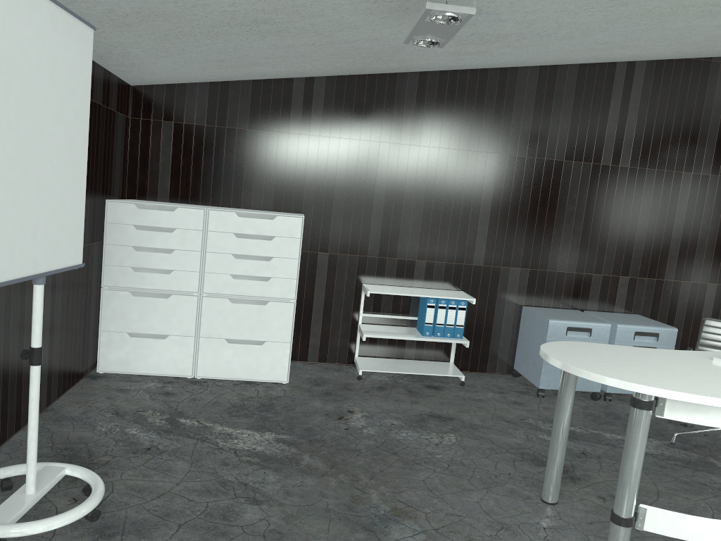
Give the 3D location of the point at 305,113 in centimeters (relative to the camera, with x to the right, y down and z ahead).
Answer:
(-42, -118, 470)

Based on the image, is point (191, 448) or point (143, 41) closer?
point (191, 448)

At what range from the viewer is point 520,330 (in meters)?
5.00

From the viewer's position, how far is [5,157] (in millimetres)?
1935

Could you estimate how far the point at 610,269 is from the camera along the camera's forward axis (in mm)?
5061

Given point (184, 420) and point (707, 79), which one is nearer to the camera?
point (184, 420)

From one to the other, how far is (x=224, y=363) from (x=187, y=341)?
29cm

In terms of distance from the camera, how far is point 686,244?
200 inches

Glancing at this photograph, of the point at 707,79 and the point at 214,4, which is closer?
the point at 214,4

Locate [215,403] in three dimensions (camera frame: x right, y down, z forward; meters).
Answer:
(-0.88, 0.82, 3.82)

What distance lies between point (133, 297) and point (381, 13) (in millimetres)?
2404

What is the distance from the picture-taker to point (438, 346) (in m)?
5.03

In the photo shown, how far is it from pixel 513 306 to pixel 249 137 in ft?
8.07

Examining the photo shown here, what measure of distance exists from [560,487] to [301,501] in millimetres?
1302

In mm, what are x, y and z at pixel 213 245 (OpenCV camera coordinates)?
(-977, -166, 4154)

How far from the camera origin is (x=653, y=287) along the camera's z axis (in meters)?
5.12

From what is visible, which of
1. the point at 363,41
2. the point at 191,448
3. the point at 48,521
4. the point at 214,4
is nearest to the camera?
the point at 48,521

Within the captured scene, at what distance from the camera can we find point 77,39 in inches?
92.6

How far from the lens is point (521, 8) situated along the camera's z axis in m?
3.23

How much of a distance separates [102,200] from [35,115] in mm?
2111

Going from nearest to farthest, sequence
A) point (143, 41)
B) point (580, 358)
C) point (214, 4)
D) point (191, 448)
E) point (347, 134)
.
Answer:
point (580, 358) → point (214, 4) → point (191, 448) → point (143, 41) → point (347, 134)

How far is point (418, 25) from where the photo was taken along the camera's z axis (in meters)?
2.88

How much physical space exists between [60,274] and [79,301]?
39 centimetres
